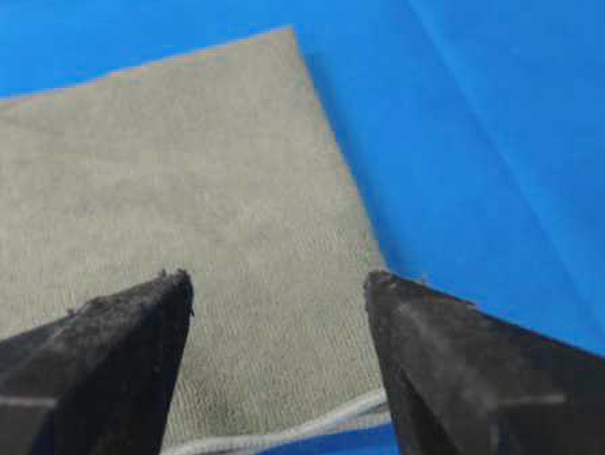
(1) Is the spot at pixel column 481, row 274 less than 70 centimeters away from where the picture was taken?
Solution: Yep.
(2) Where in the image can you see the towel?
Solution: column 103, row 186
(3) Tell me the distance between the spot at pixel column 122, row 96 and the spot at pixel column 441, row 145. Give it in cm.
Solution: 17.2
